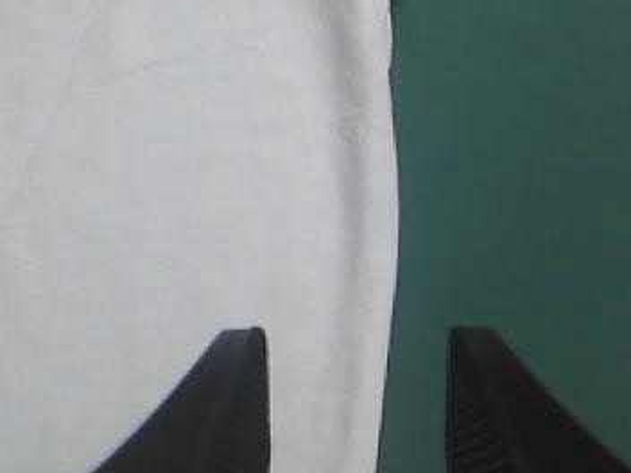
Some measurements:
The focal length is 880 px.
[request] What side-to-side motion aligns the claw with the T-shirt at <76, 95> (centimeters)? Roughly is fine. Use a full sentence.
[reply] The lateral shift required before the jaws line up with the T-shirt at <76, 95> is 12 cm to the left.
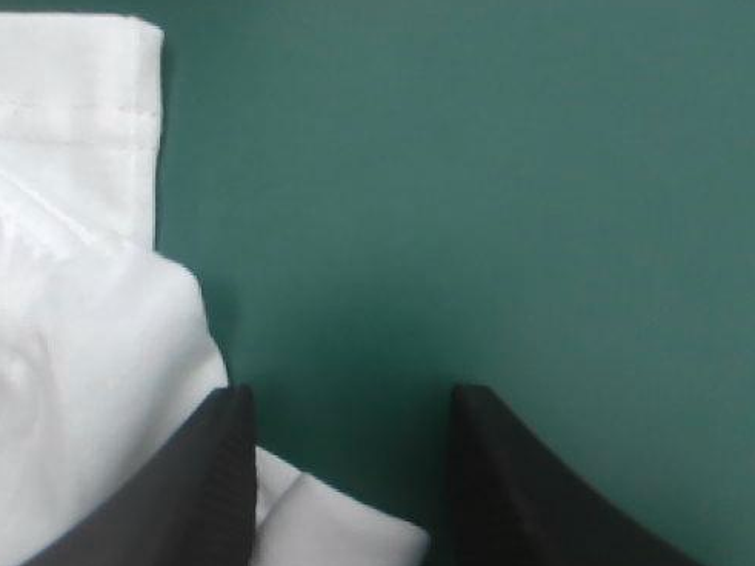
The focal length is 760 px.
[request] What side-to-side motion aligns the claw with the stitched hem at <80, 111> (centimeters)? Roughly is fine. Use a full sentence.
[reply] The lateral shift required before the jaws line up with the stitched hem at <80, 111> is 5 cm to the left.
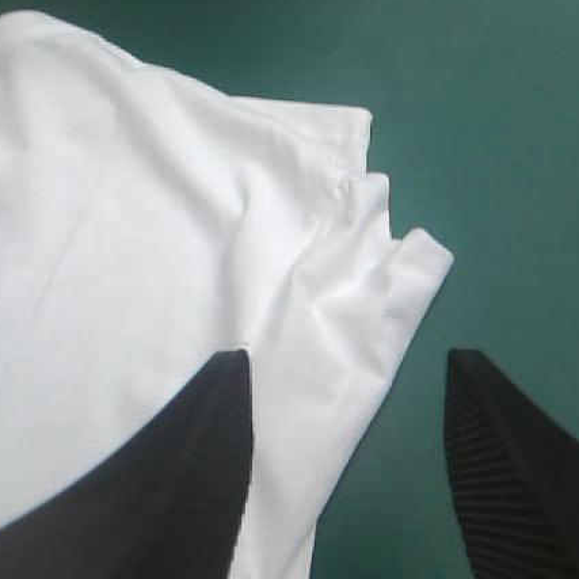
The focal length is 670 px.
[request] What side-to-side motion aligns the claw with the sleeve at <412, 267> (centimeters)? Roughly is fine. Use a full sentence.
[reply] The lateral shift required before the jaws line up with the sleeve at <412, 267> is 4 cm to the right.
